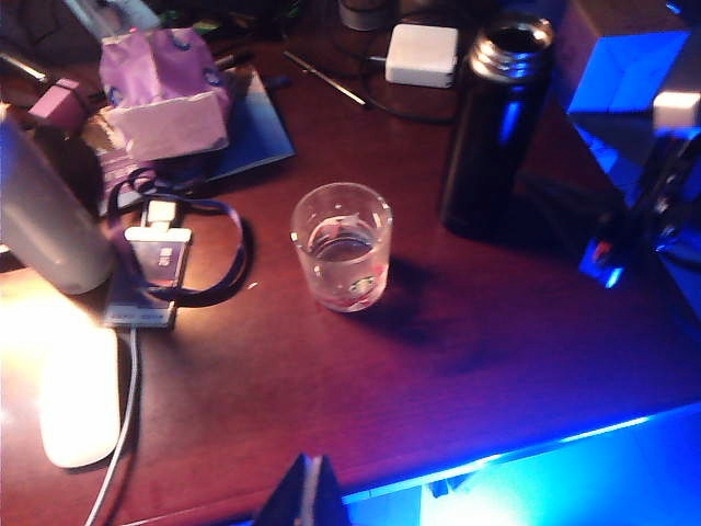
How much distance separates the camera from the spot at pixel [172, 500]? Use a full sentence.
Seen from the camera, the spot at pixel [172, 500] lies at a depth of 37.1 cm.
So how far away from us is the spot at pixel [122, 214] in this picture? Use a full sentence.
The z-distance from the camera to the spot at pixel [122, 214] is 50.5 cm.
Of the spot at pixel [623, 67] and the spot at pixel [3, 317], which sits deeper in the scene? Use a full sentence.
Measured from the camera, the farther of the spot at pixel [623, 67] and the spot at pixel [3, 317] is the spot at pixel [623, 67].
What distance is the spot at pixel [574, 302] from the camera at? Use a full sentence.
The range from the camera to the spot at pixel [574, 302] is 44.5 cm.
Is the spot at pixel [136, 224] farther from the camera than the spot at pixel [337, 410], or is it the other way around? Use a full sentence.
Between the spot at pixel [136, 224] and the spot at pixel [337, 410], the more distant from the lens is the spot at pixel [136, 224].
